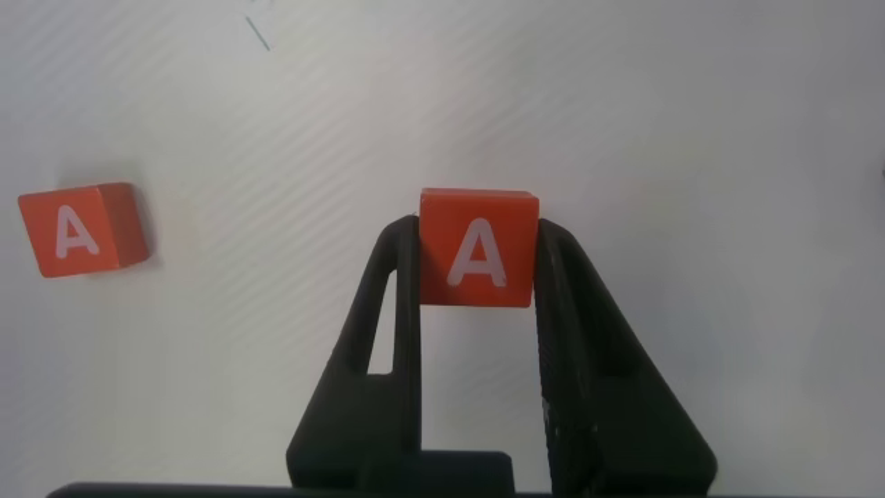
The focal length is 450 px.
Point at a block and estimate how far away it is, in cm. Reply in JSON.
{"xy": [477, 226], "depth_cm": 11.2}
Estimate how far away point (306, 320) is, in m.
0.168
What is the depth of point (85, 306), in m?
0.168
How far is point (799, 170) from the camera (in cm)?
15.4
